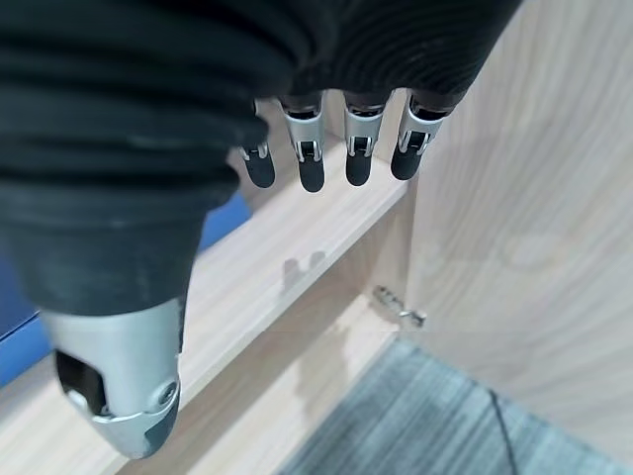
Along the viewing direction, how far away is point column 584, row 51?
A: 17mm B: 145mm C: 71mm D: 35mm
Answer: B: 145mm
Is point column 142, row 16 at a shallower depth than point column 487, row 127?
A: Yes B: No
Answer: A: Yes
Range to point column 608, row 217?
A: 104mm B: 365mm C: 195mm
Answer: C: 195mm
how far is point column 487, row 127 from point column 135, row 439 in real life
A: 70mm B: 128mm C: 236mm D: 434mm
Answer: C: 236mm
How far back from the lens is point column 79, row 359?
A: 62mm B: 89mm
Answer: A: 62mm
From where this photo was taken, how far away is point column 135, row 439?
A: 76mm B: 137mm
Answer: A: 76mm
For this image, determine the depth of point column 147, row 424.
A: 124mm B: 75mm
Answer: B: 75mm
